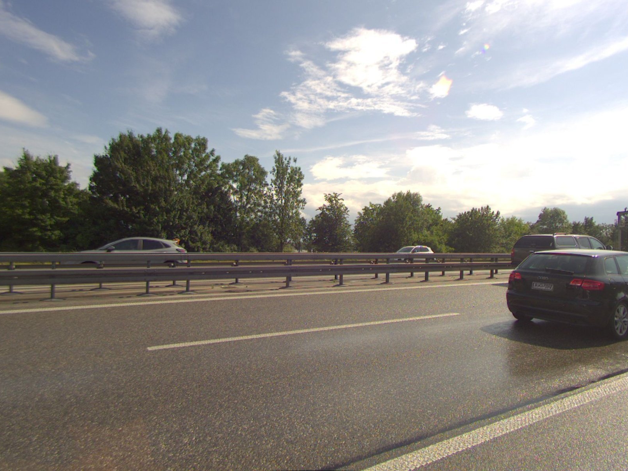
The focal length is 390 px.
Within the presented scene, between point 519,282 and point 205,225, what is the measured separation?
3090cm

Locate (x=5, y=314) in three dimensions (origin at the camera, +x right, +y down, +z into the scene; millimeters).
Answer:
(-5396, 1321, 6764)

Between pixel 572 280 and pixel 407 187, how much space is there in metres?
49.8

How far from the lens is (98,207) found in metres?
32.0

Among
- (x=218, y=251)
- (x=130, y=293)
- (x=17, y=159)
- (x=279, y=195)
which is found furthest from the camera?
(x=279, y=195)

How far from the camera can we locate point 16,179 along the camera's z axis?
29.7 metres

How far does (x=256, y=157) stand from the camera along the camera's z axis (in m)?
40.9

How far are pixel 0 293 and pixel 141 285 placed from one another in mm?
3228

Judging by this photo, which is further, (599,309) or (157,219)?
(157,219)

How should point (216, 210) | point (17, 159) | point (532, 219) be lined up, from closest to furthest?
point (17, 159) → point (216, 210) → point (532, 219)

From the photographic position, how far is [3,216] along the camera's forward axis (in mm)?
27796

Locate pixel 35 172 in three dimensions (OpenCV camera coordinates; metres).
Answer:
(-21.87, -4.74, 30.40)

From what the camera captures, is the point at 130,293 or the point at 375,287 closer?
the point at 130,293

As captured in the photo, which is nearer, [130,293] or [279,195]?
[130,293]

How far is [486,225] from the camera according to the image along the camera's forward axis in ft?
175

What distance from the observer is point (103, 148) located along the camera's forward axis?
35.8 m

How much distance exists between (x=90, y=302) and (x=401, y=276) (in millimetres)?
10988

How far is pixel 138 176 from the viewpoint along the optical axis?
31.5m

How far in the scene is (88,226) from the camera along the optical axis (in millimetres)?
30566

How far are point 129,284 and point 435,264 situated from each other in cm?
1068

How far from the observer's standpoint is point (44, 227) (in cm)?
2955

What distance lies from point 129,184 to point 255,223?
13229mm

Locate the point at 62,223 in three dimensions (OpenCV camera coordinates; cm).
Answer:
(-1997, -88, 3070)
